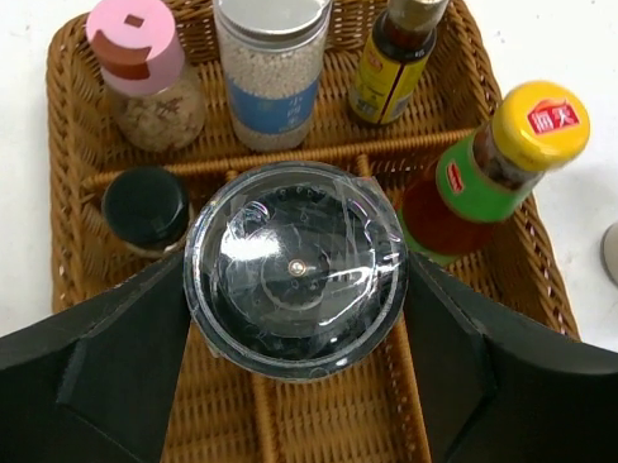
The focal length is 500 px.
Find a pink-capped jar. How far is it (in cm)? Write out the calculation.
Position in the image: (153, 92)
Edges: (105, 85), (184, 59)
Apparent size = √((184 - 105)² + (85 - 59)²) = 83 px
Actual size ≈ 4.8 cm
Depth = focal length × actual size / apparent size = 500 × 4.8 / 83 = 28.9 cm
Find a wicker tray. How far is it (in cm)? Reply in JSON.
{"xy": [353, 459], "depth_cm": 30.9}
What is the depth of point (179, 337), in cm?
13.2
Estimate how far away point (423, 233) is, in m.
0.259
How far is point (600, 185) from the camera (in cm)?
39.4
